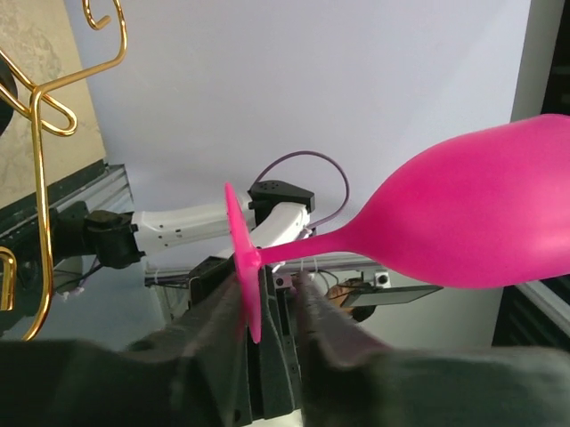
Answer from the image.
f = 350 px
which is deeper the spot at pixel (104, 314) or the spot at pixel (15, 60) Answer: the spot at pixel (104, 314)
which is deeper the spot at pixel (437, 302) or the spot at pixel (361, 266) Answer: the spot at pixel (437, 302)
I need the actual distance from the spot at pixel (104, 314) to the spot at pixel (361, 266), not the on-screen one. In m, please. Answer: about 0.588 meters
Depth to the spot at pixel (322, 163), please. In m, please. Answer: about 0.814 meters
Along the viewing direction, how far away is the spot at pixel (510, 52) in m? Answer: about 0.700 meters
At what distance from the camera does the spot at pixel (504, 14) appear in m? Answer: about 0.674 meters
